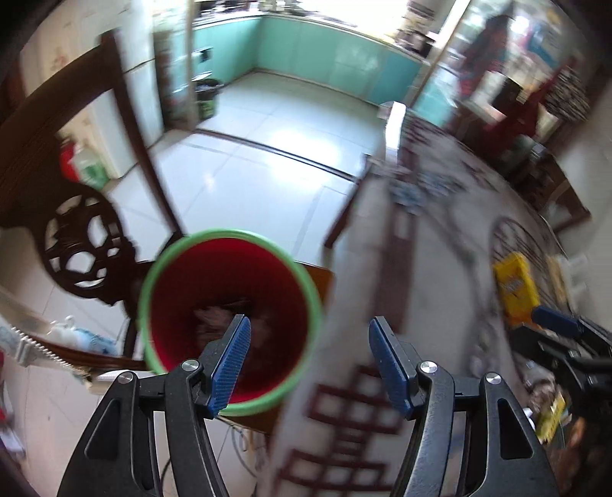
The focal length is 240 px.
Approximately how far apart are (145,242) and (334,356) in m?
1.123

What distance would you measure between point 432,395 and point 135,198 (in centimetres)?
146.5

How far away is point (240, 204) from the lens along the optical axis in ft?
3.828

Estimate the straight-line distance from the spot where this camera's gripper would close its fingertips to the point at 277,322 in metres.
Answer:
0.332

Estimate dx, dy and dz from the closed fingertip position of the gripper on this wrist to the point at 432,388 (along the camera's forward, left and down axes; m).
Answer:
(-0.069, -0.042, 0.008)

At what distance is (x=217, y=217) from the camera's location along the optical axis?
3.629 feet

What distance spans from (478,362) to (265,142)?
1587 millimetres

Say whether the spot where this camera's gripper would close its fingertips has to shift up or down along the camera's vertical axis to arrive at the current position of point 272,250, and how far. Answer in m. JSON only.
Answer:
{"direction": "up", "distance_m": 0.046}

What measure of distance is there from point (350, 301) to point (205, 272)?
0.813ft

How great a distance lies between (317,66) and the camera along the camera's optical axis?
1.881 metres

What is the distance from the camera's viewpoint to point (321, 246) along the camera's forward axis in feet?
3.791

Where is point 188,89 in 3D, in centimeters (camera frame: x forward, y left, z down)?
(107.1, 74.9, -107.1)

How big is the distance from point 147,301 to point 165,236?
89.9 centimetres

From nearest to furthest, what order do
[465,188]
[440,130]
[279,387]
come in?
[279,387] < [465,188] < [440,130]

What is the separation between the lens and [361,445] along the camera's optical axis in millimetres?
170

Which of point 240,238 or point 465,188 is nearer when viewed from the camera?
point 240,238

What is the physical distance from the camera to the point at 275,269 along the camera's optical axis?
1.149ft

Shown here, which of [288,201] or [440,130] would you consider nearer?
[440,130]

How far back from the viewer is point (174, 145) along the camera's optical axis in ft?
4.184

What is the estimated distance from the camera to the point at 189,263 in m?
0.327

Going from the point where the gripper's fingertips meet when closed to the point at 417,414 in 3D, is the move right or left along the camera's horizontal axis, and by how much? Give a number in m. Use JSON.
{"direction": "right", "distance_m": 0.038}

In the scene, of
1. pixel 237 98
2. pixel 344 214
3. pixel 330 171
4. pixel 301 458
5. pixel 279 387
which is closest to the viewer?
pixel 301 458

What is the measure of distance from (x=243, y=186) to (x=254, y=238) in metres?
1.004

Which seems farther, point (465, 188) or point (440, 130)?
point (440, 130)

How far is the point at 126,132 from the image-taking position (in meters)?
0.255

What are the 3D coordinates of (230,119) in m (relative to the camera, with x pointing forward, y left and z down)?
(1.492, 0.572, -1.041)

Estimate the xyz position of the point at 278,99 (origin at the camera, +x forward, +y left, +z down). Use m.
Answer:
(1.756, 0.255, -1.417)
